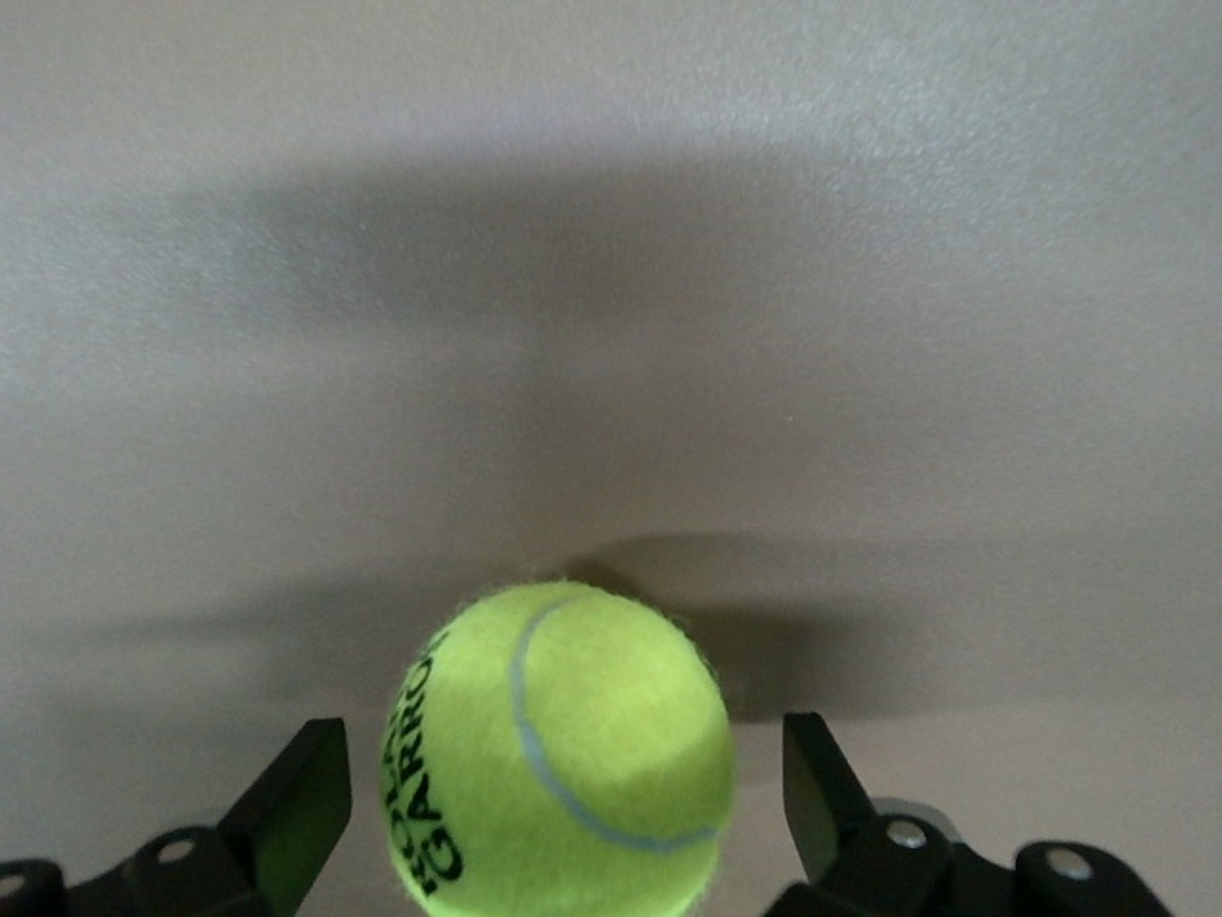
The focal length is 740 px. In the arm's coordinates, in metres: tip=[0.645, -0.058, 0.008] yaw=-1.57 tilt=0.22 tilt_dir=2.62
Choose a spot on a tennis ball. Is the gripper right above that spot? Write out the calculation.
Tennis ball: pixel (558, 753)
Spot straight below the gripper: (573, 705)
Gap right in the picture ≈ 0.006 m (as if seen from straight overhead; perspective puts the point's pixel left of the landing spot)
Gap up in the picture ≈ 0.026 m (as if seen from straight overhead; perspective puts the point's pixel below the landing spot)
Picture right, in the arm's axes = (cos(yaw), sin(yaw)) = (cos(-1.57), sin(-1.57)) = (0.001, -1.000)
Picture up, in the arm's axes = (-sin(yaw), cos(yaw)) = (1.000, 0.001)
Move = gap right * picture right + gap up * picture up = 0.006 * (0.001, -1.000) + 0.026 * (1.000, 0.001) = (0.026, -0.006) m
New position = tip + move = (0.645, -0.058) + (0.026, -0.006) = (0.671, -0.064) m
Length of the move = sqrt(0.026^2 + (-0.006)^2) = 0.027 m
Lined up (within 0.02 m)? 0.027 >= 0.02, so no
